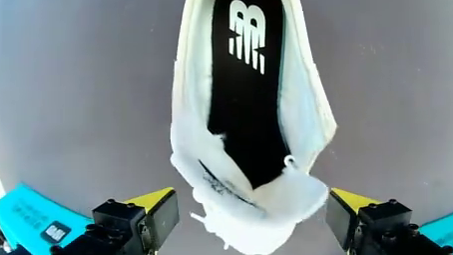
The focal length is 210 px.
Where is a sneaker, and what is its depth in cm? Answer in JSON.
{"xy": [252, 119], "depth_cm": 17.8}
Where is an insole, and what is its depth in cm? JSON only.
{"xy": [248, 6], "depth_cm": 15.0}
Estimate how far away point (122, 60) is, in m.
0.204
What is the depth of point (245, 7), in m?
0.151
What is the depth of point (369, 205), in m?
0.076
